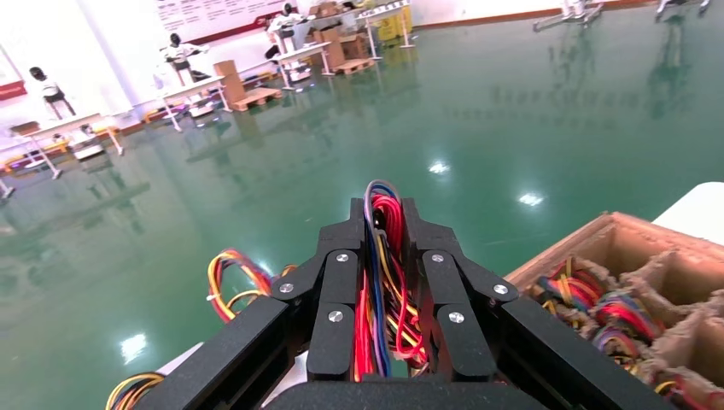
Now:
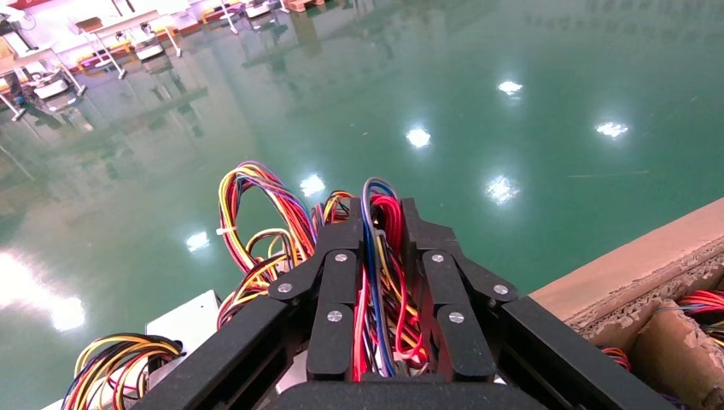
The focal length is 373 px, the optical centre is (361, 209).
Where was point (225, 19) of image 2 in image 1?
[169, 118]
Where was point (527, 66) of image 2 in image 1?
[451, 150]
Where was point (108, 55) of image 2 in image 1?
[42, 156]
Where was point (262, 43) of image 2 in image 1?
[206, 139]
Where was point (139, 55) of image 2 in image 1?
[77, 155]
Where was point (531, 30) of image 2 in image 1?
[446, 122]
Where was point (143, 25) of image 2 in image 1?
[84, 126]
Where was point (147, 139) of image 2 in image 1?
[84, 238]
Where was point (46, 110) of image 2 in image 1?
out of view
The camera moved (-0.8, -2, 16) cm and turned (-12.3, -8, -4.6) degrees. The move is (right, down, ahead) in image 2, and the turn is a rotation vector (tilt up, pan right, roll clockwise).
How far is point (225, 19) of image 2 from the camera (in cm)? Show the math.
In image 1: (169, 118)
Lens distortion: small
With the camera's turn undone = (169, 118) rotated by (12.3, 8, 4.6) degrees = (229, 22)
Disparity in x = 229 - 225 = 4 px, too small to triangulate
Depth ≈ 596.5 cm
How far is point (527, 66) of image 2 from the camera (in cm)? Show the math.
In image 1: (451, 150)
Lens distortion: small
With the camera's turn undone = (451, 150) rotated by (12.3, 8, 4.6) degrees = (524, 69)
Disparity in x = 524 - 527 = -3 px, too small to triangulate
Depth ≈ 261.6 cm
